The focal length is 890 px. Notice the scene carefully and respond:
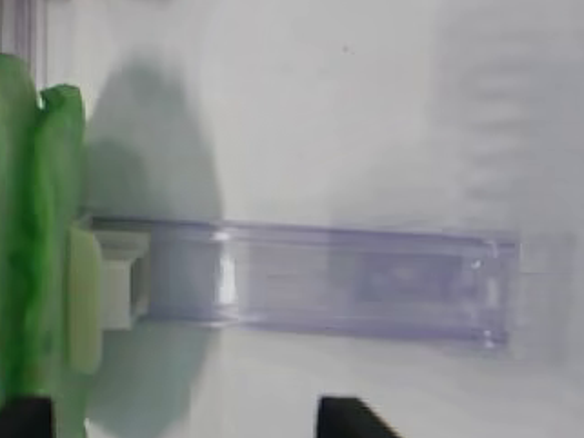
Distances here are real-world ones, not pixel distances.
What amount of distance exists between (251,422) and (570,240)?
114 millimetres

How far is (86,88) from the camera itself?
282mm

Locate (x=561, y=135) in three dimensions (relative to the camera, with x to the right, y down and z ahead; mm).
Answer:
(78, -24, 276)

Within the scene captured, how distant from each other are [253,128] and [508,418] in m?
0.121

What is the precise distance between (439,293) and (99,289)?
10.9 centimetres

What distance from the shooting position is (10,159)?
188mm

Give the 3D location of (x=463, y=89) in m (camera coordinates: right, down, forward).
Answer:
(0.050, -0.038, 0.276)

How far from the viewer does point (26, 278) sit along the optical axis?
0.188 meters

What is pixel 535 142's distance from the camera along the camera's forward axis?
27.7 centimetres

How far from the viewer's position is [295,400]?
0.289 metres

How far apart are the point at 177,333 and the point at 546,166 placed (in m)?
0.124

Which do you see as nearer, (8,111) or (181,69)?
(8,111)

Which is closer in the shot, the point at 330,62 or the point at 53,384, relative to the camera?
the point at 53,384

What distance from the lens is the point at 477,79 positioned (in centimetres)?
27.6

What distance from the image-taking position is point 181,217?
0.284 meters

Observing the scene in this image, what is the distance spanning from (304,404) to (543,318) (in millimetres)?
78

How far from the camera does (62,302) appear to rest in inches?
8.34

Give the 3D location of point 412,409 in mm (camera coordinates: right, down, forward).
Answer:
(38, 61, 288)

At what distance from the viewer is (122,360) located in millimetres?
290

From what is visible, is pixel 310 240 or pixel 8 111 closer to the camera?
pixel 8 111

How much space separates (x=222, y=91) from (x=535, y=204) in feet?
0.330
